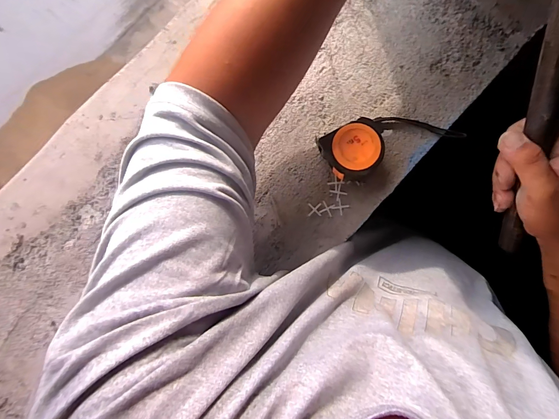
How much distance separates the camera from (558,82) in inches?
9.49

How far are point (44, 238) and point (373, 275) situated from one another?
1.410ft

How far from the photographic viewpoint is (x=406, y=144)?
1.296ft

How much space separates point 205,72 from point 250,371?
0.225m

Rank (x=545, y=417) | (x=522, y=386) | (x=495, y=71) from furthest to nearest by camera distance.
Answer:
(x=495, y=71) > (x=522, y=386) > (x=545, y=417)

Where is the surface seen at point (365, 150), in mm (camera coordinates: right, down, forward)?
(99, -67, 357)

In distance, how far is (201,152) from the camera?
0.258 metres

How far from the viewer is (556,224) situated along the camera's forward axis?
28.2 centimetres

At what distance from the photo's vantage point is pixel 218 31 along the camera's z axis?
25.4 centimetres

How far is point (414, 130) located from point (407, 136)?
0.012m

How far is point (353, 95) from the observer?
41.0 centimetres

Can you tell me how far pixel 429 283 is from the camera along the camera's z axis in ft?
1.280

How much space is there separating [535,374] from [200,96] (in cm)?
35.9

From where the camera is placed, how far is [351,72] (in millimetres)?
414

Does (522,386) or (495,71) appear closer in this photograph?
(522,386)

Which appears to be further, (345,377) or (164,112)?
(164,112)

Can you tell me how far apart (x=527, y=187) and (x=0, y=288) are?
2.038ft

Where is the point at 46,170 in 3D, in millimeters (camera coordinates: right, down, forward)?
(-300, -51, 454)

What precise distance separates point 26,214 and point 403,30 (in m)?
0.547

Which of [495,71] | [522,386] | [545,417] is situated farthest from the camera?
[495,71]

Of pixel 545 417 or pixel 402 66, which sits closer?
pixel 545 417

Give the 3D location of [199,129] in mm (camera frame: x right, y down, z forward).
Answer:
(-62, -63, 261)

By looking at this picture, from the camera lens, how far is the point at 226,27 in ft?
0.828
